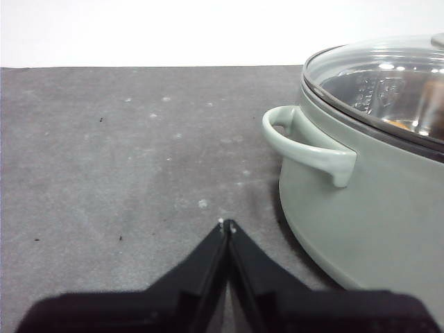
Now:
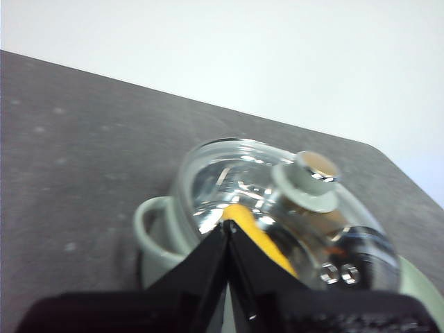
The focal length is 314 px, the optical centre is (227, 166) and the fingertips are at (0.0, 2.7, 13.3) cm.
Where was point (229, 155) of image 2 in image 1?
[364, 66]
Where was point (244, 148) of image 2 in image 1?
[379, 56]
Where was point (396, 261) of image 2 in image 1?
out of view
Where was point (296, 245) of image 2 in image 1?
out of view
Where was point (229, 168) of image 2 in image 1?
[364, 82]
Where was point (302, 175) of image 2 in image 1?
out of view
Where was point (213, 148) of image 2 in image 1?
[333, 61]
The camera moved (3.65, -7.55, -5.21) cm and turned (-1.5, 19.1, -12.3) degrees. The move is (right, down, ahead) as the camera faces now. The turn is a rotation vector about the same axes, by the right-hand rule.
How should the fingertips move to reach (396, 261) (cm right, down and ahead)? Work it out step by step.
Match in image 1: out of view, so can't triangulate
Depth ≈ 31.8 cm
Right of the camera ≈ 17.0 cm
Down from the camera ≈ 9.5 cm
Offset = (right, down, depth) - fingertips = (17.0, 9.5, 31.8) - (0.0, 2.7, 13.3) = (17.0, 6.8, 18.5) cm
Between the fingers? no
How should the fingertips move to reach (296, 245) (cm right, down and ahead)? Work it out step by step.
Match in image 1: out of view, so can't triangulate
Depth ≈ 37.1 cm
Right of the camera = (x - centre x) × depth / focal length = (296 - 227) × 37.1 / 314 = 8.2 cm
Down from the camera = (y - centre y) × depth / focal length = (245 - 166) × 37.1 / 314 = 9.3 cm
Offset = (right, down, depth) - fingertips = (8.2, 9.3, 37.1) - (0.0, 2.7, 13.3) = (8.2, 6.6, 23.8) cm
Between the fingers? no
